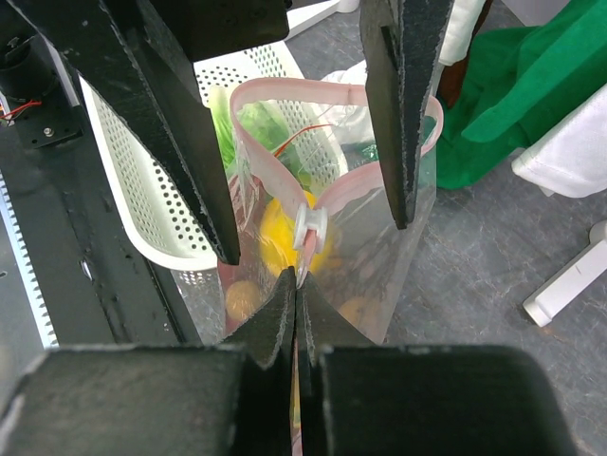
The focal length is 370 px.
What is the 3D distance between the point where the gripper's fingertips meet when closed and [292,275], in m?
0.010

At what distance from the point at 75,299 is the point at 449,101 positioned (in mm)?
512

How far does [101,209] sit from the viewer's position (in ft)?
1.483

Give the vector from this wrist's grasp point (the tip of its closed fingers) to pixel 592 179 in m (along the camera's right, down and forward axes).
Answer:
(0.195, -0.054, 0.094)

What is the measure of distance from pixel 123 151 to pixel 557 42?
424mm

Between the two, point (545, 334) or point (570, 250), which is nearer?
point (545, 334)

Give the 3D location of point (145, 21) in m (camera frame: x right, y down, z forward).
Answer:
(-0.038, -0.050, 0.089)

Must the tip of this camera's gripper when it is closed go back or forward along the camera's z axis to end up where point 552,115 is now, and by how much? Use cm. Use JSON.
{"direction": "forward", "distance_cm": 10.5}

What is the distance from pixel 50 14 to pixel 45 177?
0.468 meters

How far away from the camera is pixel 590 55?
0.200m

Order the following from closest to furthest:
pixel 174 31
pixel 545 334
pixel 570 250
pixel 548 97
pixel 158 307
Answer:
1. pixel 174 31
2. pixel 548 97
3. pixel 158 307
4. pixel 545 334
5. pixel 570 250

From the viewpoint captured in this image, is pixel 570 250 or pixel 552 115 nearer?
pixel 552 115

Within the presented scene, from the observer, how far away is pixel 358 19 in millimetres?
610

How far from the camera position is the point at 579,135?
22.2 cm

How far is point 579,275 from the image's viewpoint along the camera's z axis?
0.461m

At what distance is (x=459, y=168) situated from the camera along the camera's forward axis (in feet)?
1.492

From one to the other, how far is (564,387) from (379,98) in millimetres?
479

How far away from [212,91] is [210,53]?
1.070 ft

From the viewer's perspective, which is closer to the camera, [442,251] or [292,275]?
[292,275]

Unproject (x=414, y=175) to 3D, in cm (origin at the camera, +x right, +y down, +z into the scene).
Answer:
(3.6, -1.7, 11.6)

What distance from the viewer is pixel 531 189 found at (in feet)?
1.714

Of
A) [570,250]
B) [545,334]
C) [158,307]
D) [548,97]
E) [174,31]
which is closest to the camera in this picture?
[174,31]

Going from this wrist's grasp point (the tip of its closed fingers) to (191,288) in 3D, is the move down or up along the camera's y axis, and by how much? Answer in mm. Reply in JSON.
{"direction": "down", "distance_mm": 48}

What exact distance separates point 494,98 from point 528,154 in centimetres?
15.3

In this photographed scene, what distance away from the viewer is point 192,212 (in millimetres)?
114

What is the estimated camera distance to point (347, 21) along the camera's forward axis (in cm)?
60.7

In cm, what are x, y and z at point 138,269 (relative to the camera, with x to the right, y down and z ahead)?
(-18.9, 4.7, 43.0)
